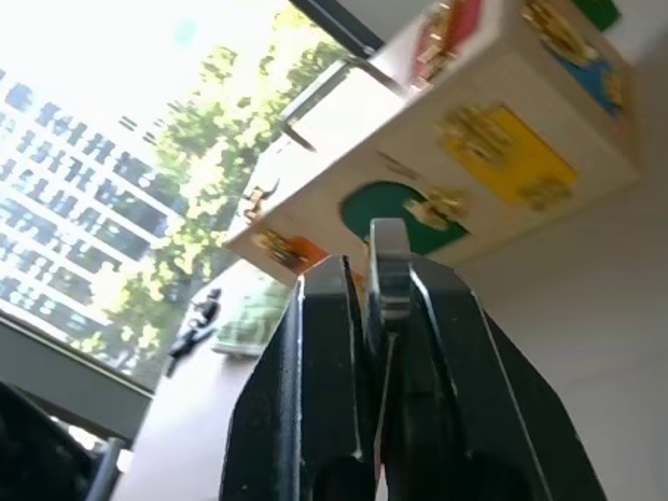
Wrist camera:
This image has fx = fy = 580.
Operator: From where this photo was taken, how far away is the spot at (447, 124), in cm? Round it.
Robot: Depth: 32 centimeters.
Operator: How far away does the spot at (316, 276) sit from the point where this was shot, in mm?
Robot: Its depth is about 85 millimeters.
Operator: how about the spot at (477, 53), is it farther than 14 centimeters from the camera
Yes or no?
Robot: yes
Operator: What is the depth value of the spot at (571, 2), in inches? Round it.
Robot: Approximately 14 inches.
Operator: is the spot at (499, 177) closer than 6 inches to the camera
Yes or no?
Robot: no
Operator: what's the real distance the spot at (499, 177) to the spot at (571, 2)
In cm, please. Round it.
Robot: Around 11 centimeters.
